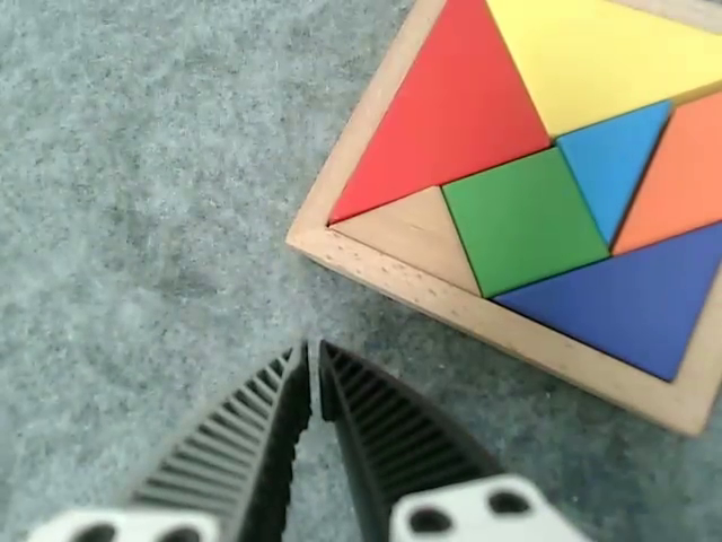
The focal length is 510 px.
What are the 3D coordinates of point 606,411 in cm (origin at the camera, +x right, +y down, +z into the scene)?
(6.7, 3.8, 14.0)

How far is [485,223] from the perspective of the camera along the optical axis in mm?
145

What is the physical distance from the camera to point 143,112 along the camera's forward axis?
7.11 inches

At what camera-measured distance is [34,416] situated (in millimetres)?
163

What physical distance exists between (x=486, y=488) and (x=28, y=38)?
0.225 meters

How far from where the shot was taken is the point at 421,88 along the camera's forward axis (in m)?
0.158

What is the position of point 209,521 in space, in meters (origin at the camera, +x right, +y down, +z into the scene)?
(-0.020, 0.033, 0.069)

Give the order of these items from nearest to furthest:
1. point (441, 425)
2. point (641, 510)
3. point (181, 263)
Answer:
point (441, 425) → point (641, 510) → point (181, 263)

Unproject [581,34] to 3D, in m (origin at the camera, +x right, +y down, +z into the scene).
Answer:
(0.067, -0.072, 0.154)

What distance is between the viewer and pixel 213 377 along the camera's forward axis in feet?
0.515

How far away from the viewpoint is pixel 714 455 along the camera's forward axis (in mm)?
134

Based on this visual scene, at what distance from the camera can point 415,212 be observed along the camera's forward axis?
0.491ft

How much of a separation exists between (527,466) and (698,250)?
7.4cm

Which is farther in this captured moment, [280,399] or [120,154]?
[120,154]

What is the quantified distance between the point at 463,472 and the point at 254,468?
0.033 meters

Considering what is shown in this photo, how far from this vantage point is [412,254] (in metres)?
0.147

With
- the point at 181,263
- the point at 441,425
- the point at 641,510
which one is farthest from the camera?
the point at 181,263

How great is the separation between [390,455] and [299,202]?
0.098 meters

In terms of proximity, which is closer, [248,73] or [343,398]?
[343,398]

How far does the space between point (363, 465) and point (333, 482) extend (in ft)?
0.220

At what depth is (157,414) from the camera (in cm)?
15.7
